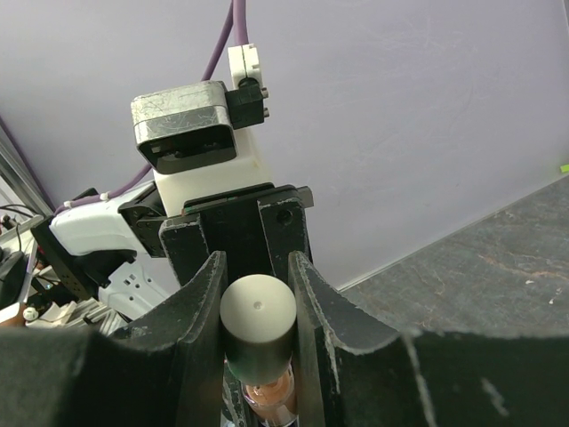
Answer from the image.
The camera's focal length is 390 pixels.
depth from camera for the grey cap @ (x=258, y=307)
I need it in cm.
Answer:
Its depth is about 11.4 cm.
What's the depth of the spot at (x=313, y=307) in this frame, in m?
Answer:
That's 0.091 m.
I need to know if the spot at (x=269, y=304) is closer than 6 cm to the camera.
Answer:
No
